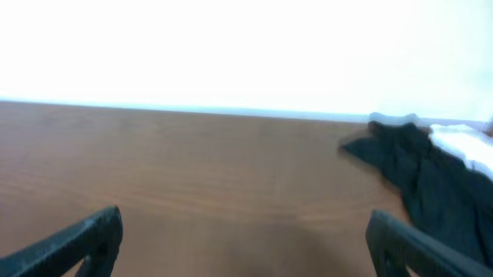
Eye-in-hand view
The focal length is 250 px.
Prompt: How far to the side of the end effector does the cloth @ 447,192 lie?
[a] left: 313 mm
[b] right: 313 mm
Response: b

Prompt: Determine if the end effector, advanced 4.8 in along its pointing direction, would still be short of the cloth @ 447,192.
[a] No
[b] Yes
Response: b

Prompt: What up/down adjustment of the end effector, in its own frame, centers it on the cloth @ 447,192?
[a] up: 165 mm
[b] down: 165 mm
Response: b

